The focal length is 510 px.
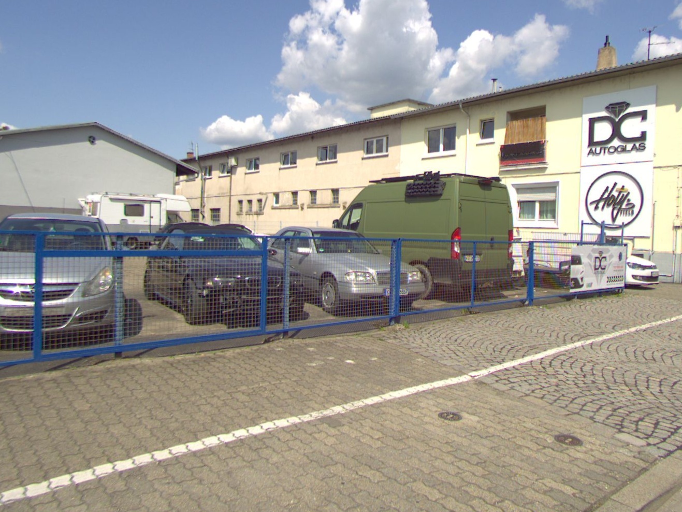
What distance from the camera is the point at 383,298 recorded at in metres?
7.73

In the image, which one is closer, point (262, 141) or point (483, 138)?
point (483, 138)

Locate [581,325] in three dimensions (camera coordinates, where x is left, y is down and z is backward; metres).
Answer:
(-3.82, 1.06, -8.20)

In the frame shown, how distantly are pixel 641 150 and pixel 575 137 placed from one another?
2.47 m

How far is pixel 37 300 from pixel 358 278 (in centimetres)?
385

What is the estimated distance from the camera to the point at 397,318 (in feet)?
27.2

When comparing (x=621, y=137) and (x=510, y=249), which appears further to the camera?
(x=621, y=137)

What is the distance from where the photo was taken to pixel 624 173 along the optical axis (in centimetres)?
1827

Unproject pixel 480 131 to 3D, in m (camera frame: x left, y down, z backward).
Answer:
(-6.24, -5.33, -22.84)

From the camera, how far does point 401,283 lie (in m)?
7.81

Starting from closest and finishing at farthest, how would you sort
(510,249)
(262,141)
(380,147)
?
(510,249) → (380,147) → (262,141)

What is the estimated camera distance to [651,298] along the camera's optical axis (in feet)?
39.2

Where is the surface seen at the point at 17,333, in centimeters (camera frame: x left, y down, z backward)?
(329, 76, -527)

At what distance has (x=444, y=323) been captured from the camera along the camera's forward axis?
8118 millimetres

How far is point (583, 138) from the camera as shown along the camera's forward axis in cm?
1935

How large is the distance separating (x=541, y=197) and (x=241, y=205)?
24332 millimetres

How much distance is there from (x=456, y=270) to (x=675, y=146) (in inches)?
515

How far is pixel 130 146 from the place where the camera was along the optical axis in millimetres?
32798

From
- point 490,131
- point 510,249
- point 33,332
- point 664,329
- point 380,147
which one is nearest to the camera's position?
point 33,332

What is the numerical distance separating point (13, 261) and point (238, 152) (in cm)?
3596

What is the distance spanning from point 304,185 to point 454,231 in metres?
23.9

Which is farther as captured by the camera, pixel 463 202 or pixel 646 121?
pixel 646 121

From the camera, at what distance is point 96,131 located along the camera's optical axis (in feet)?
103
